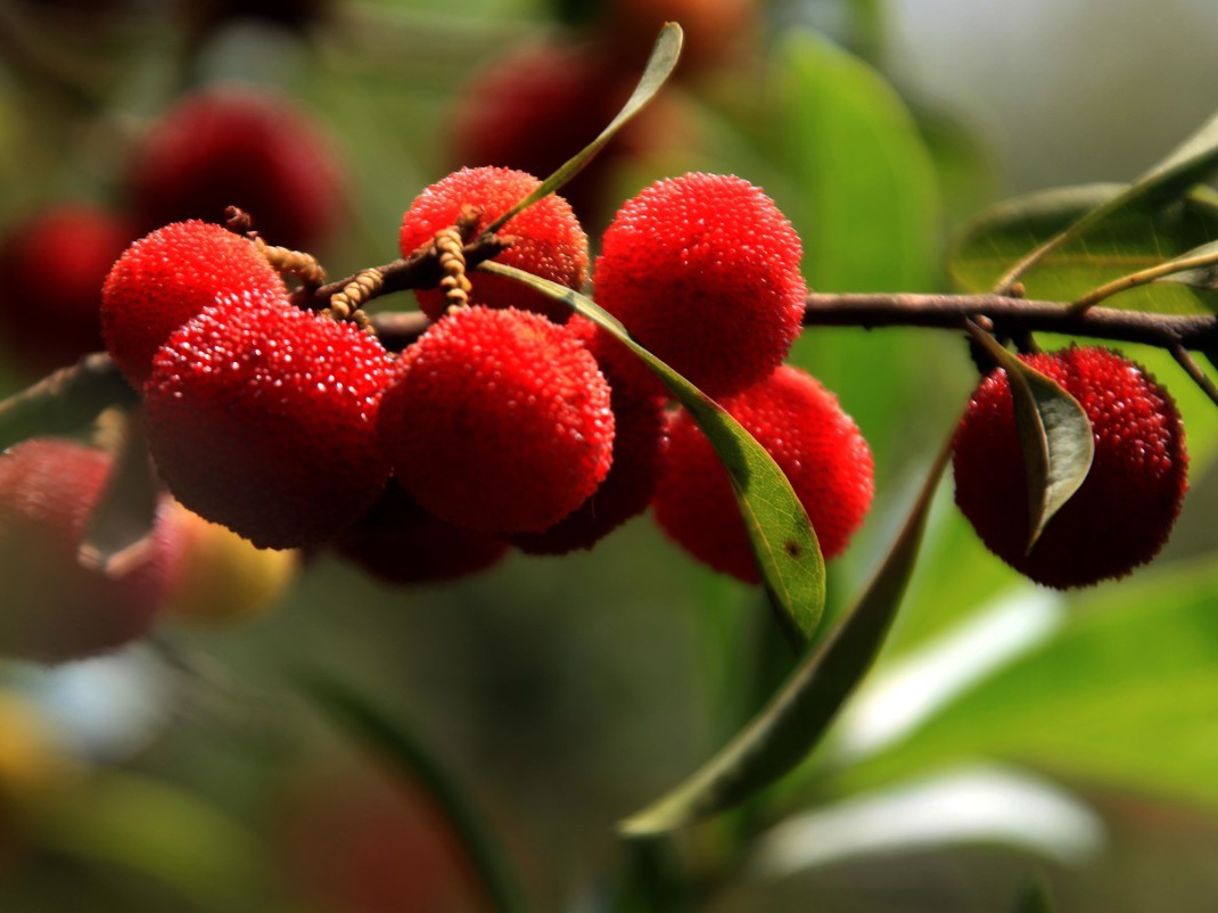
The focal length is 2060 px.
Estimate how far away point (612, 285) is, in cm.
18.6
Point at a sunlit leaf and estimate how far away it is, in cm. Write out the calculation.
Position in the image: (798, 694)
Edges: (656, 835), (949, 450)
Apparent span = √((949 - 656)² + (835 - 450)²) = 484 px
Physical span ≈ 4.4 cm
Depth = focal length · physical span / apparent span = 2060 · 4.4 / 484 = 18.7 cm
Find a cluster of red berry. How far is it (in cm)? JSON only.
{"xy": [439, 402], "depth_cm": 17.2}
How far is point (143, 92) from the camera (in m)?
0.413
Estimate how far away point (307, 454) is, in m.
0.174
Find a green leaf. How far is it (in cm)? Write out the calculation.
Position in the image: (861, 227)
Edges: (834, 46), (893, 462)
Apparent span = √((893 - 834)² + (462 - 46)²) = 420 px
Physical span ≈ 6.1 cm
Depth = focal length · physical span / apparent span = 2060 · 6.1 / 420 = 29.9 cm
